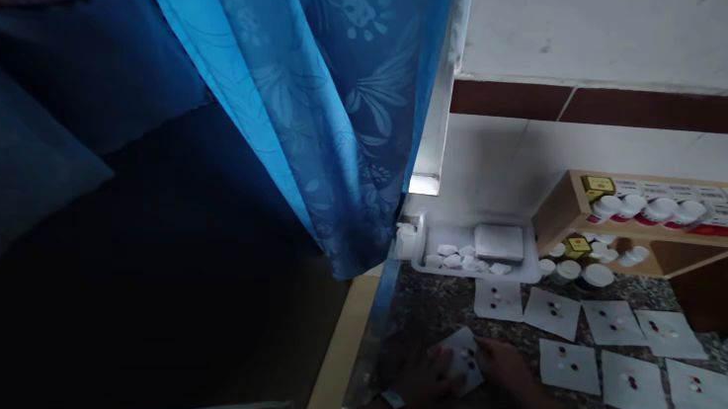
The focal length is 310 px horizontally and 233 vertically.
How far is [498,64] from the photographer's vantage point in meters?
0.353

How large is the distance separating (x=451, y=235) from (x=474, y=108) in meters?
0.455

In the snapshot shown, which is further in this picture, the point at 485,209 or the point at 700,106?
the point at 485,209

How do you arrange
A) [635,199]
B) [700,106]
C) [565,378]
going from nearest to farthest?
[700,106]
[635,199]
[565,378]

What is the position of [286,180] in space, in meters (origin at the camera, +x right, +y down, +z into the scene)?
(-0.147, -0.065, 0.641)

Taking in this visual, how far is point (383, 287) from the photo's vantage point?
72.8 cm

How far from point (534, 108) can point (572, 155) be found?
0.152 meters

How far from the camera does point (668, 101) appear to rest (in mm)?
335

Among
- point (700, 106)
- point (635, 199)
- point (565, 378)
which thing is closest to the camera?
point (700, 106)

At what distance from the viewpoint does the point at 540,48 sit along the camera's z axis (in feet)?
1.053

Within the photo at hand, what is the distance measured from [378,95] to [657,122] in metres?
0.407

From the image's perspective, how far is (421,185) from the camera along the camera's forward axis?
0.717m

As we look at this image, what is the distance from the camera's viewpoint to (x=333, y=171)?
1.793 feet

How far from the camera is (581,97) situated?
1.194 feet

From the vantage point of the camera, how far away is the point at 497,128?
459mm

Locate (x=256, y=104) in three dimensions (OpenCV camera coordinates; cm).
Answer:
(-14.8, -18.7, 44.2)

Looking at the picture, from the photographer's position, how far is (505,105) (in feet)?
1.342

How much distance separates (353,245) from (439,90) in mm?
553

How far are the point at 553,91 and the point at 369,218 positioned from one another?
0.556 meters

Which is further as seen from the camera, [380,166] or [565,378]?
[565,378]

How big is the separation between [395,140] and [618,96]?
313mm

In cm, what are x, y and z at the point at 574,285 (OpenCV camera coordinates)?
(45.5, 23.4, 65.3)
